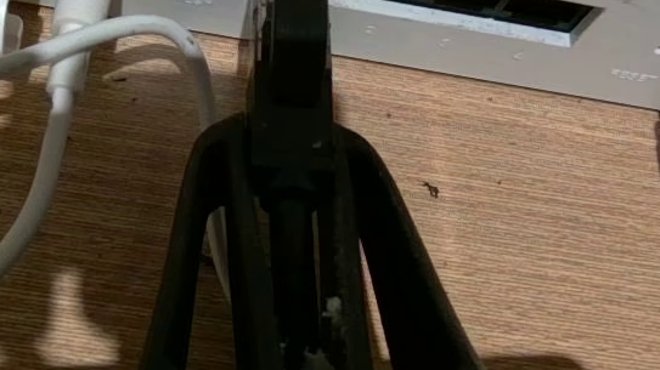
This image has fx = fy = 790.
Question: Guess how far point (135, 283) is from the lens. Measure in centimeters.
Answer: Estimated at 11.8cm.

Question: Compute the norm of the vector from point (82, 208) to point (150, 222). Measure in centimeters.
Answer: About 1.1cm, straight-line.

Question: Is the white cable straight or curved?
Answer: Curved

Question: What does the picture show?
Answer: A black gripper reaches over a brown wood-grain surface, with white cables on the left and a light grey device with an opening along the top.

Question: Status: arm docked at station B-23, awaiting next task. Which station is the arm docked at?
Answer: B-23

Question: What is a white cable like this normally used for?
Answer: Carrying power or data

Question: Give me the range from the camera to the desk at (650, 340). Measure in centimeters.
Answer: Around 13.6cm.

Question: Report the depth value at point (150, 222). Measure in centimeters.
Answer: About 12.2cm from the camera.

